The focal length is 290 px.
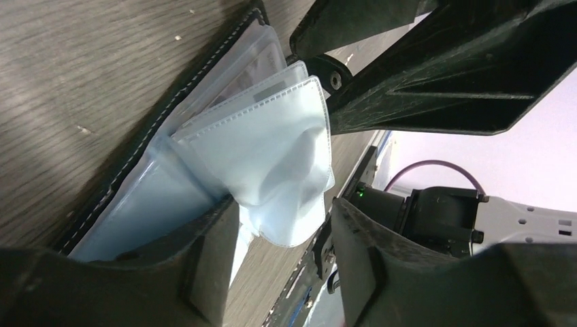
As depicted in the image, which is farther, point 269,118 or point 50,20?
point 269,118

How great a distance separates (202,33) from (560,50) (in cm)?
11.8

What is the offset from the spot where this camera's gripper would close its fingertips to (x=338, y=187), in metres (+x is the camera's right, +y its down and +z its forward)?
(0.061, 0.007, 0.194)

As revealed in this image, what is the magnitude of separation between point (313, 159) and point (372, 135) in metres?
0.327

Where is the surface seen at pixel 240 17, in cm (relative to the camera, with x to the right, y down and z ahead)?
(-2.1, -6.5, 12.9)

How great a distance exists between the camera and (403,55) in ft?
0.316

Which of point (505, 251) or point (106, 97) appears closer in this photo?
point (505, 251)

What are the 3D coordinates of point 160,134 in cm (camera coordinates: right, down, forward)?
(-4.7, -1.1, 10.6)

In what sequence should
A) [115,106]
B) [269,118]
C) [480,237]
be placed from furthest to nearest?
[480,237] > [269,118] > [115,106]

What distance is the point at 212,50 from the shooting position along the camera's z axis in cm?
11.9

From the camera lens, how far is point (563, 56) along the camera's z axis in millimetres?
86

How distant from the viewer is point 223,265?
11.5 cm

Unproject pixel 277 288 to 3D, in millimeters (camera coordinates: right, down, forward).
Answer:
(-9, 107, 254)

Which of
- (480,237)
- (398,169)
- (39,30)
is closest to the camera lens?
(39,30)

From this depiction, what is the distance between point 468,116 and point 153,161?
12.7 cm

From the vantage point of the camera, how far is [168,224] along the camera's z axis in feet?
0.388

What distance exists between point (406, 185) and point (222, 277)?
0.643 metres

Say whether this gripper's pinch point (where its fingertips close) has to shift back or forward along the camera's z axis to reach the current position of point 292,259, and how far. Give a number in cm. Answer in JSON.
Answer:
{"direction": "forward", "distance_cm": 11.5}

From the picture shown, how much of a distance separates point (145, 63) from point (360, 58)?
0.792 feet

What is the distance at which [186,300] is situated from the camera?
74 mm

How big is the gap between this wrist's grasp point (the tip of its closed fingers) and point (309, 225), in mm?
19

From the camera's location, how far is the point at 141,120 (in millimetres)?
100

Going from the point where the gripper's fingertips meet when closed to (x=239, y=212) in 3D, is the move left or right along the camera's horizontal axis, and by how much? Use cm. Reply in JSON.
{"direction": "left", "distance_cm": 2.2}

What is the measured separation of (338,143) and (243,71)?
0.182 meters

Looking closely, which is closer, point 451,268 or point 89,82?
point 451,268

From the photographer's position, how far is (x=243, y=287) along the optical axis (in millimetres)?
196

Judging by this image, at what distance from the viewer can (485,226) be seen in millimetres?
287
